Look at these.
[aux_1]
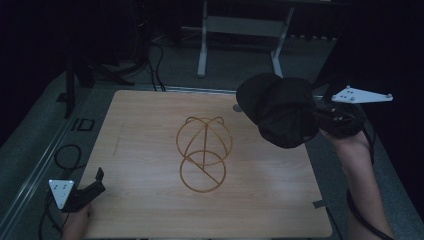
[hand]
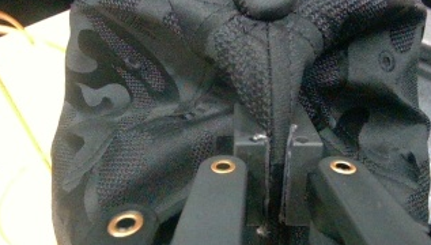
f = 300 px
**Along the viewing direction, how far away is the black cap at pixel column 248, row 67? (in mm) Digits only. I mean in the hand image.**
88

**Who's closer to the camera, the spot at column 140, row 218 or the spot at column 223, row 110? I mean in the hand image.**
spot at column 140, row 218

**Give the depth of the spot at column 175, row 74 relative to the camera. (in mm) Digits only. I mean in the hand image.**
116

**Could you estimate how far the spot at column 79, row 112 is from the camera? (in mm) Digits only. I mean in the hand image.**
141

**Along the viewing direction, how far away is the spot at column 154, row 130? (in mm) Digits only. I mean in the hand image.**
110

